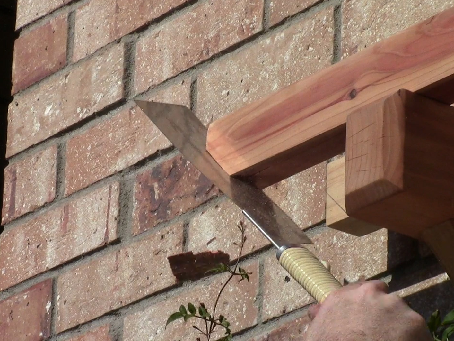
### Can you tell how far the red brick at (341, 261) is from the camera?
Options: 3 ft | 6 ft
6 ft

